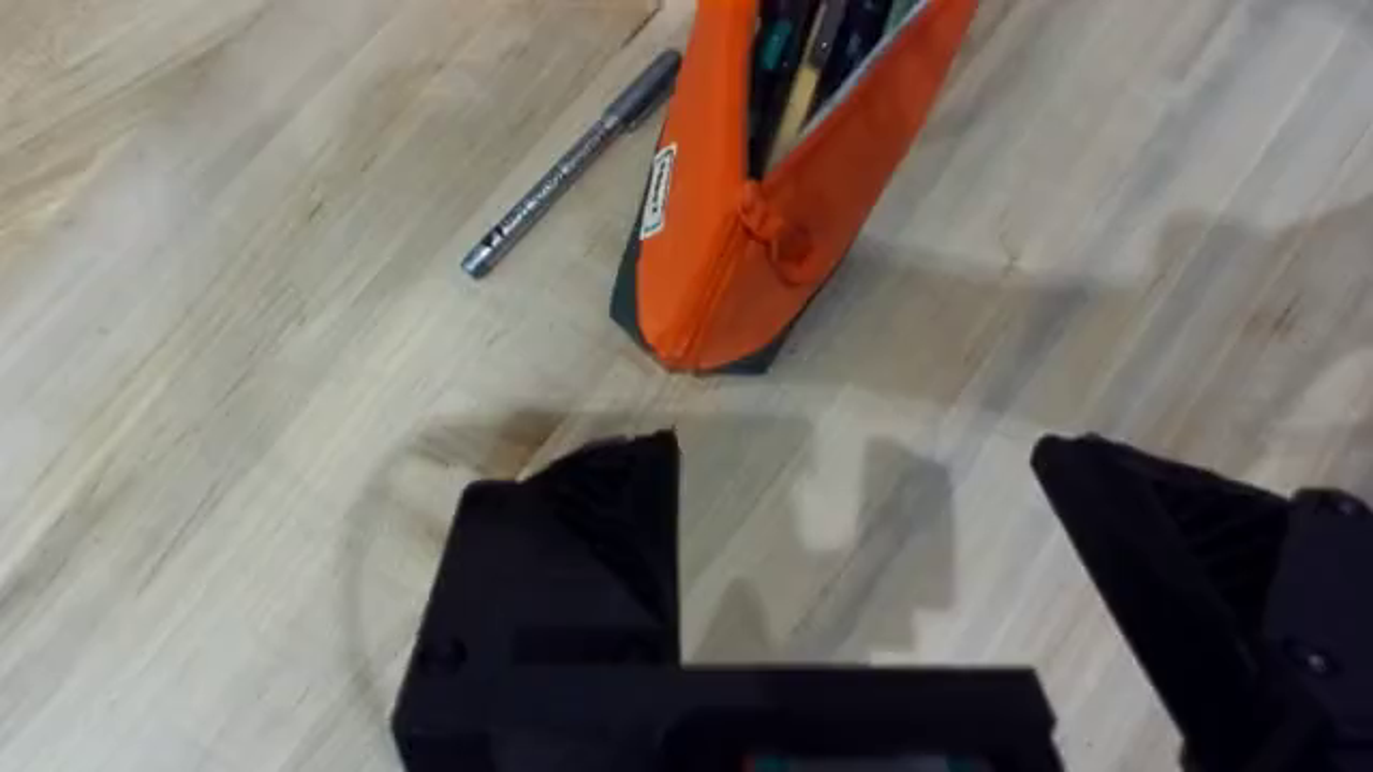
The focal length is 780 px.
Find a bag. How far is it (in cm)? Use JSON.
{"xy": [794, 174], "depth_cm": 27.7}
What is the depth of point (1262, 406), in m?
0.380
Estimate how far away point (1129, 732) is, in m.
0.353
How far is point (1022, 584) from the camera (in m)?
0.357
